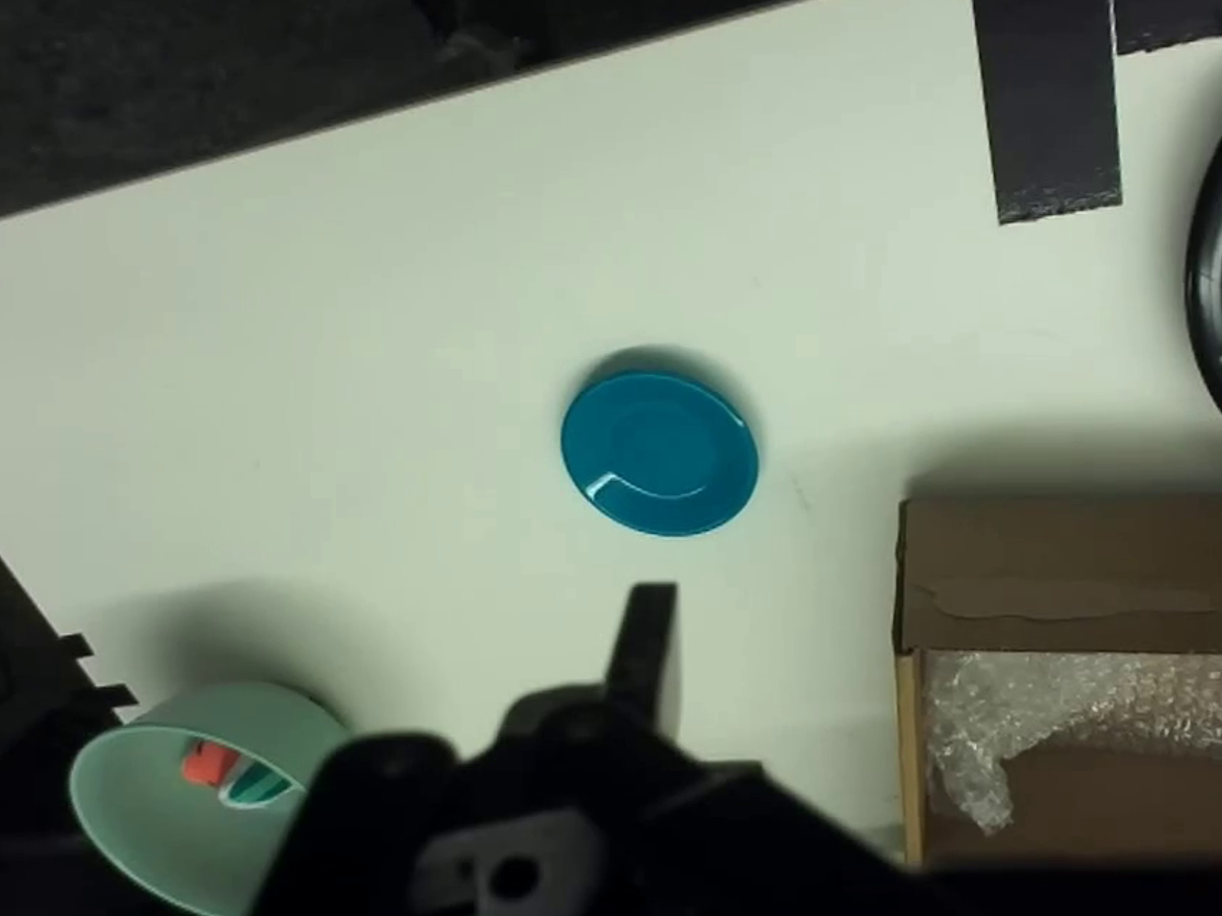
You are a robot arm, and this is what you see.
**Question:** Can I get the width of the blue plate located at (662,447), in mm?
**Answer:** It's about 100 mm across.

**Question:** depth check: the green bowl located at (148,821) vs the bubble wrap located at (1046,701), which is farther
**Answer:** The green bowl is farther.

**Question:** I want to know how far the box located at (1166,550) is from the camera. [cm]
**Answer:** That's 45.5 cm.

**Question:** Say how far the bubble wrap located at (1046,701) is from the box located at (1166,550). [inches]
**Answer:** Close to 3.7 in.

